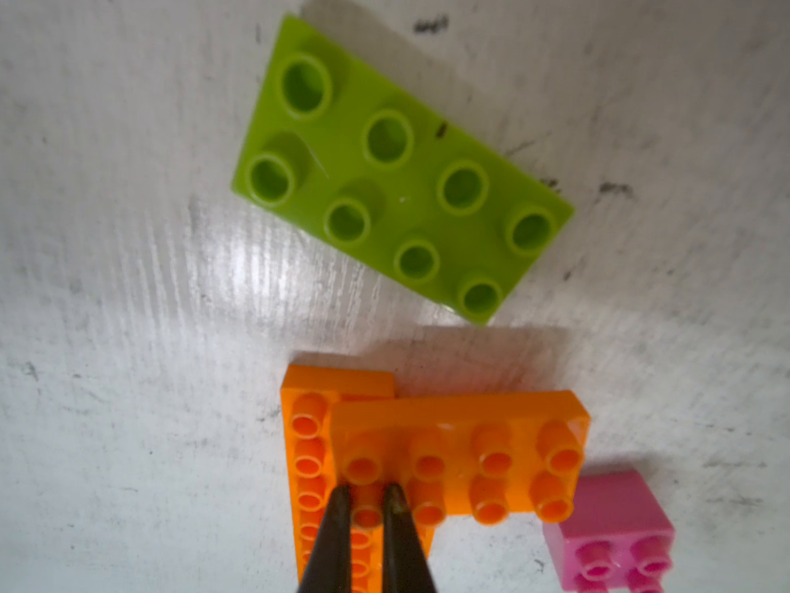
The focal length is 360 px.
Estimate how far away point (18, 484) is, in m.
0.13
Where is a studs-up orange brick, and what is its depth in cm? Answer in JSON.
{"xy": [485, 457], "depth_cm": 9.1}
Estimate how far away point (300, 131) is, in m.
0.07
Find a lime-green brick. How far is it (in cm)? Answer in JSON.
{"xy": [353, 161], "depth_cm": 7.0}
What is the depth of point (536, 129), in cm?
7.8
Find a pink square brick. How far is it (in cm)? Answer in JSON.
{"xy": [610, 546], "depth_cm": 11.3}
